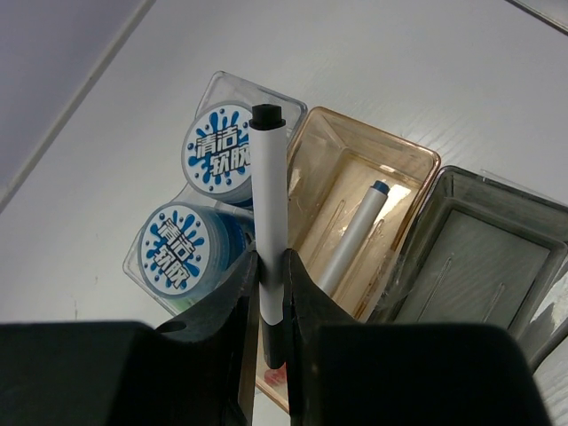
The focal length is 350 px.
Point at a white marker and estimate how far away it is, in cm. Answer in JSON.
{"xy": [267, 133], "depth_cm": 11.6}
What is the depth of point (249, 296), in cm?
9.9
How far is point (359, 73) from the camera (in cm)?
26.8
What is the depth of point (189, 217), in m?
0.224
